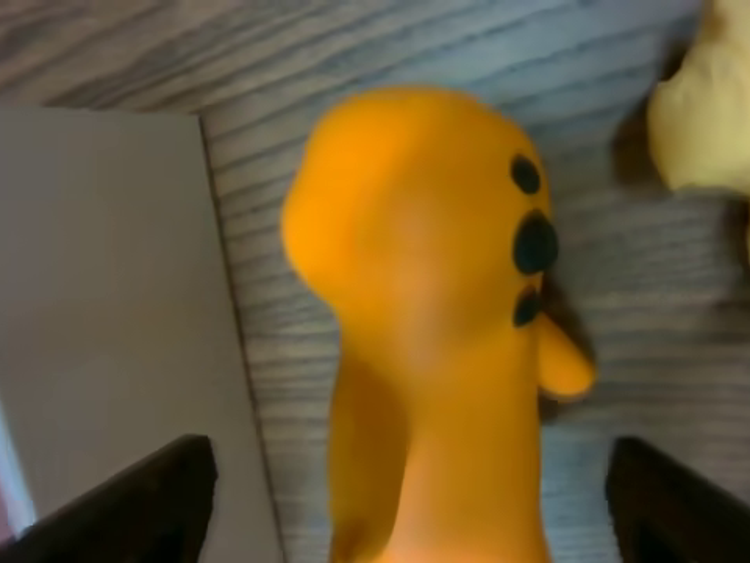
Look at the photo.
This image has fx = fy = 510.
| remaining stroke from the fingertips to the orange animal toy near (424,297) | 0.020m |
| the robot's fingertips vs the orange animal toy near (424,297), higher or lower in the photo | lower |
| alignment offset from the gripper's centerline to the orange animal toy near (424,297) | 0.004m right / 0.025m up |
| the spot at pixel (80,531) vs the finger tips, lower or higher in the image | lower |
